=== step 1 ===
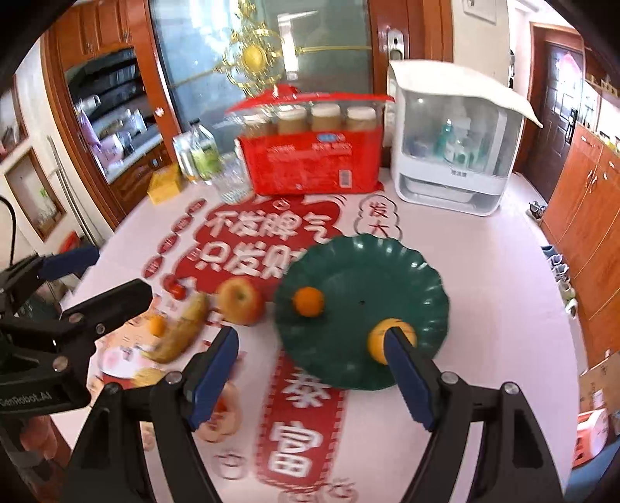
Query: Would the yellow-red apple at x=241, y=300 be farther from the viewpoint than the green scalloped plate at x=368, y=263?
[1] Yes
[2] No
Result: 2
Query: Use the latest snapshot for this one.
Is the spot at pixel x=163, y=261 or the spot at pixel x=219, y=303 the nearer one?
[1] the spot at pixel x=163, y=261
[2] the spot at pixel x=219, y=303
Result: 2
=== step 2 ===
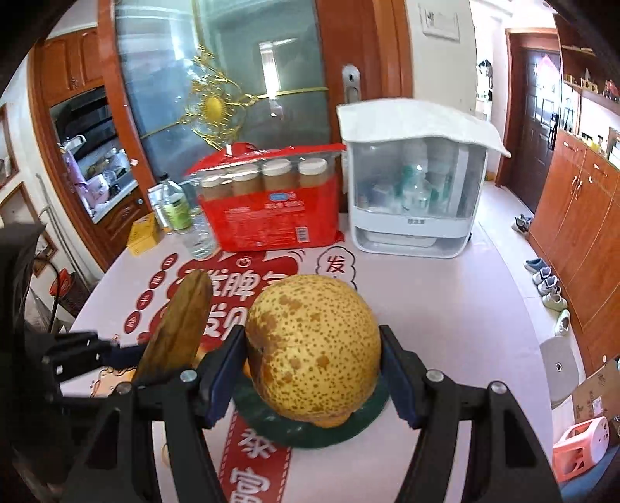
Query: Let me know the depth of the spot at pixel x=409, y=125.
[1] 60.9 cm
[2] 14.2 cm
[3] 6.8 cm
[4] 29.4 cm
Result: 4
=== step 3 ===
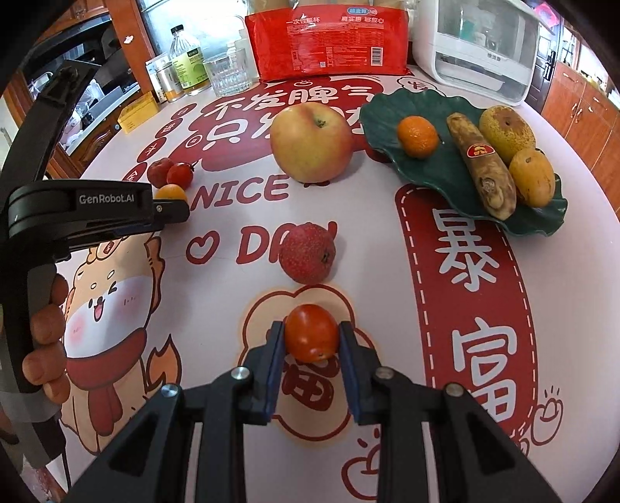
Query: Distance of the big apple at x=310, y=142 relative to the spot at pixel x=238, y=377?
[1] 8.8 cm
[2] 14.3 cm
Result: 2
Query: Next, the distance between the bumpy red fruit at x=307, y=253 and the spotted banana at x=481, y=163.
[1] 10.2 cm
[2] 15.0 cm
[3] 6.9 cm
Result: 2
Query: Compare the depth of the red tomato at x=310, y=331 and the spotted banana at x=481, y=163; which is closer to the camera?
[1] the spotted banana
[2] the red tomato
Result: 2
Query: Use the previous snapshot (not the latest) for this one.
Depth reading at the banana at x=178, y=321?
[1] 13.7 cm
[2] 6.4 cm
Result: 1
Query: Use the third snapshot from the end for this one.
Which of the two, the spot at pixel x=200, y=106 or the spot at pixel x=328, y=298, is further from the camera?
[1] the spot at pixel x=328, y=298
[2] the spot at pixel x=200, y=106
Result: 2
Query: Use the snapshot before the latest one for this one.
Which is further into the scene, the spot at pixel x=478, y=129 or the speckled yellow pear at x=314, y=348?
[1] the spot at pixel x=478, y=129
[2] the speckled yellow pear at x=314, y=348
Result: 1
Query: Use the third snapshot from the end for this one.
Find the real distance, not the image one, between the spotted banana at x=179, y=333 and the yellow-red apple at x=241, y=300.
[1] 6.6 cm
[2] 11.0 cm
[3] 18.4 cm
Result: 2
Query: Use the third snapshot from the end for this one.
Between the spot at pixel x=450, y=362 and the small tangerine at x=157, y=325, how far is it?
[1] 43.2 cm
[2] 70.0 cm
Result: 1
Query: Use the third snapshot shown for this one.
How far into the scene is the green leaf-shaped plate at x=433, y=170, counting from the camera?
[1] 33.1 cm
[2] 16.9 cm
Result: 2
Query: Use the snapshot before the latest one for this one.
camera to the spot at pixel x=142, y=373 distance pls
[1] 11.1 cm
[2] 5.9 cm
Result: 1
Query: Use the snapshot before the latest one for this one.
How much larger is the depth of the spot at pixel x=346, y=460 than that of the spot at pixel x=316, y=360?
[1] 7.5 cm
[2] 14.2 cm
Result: 2
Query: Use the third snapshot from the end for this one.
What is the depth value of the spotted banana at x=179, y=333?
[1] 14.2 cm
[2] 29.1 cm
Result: 2
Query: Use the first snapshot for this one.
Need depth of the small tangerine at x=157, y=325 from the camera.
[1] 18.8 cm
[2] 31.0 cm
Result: 2
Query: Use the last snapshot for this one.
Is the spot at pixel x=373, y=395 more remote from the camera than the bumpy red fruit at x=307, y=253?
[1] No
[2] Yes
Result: 1
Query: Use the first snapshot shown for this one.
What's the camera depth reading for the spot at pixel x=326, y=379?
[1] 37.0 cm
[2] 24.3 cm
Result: 2
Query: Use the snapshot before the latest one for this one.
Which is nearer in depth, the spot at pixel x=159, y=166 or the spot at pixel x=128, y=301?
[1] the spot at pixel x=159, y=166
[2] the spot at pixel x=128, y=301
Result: 2
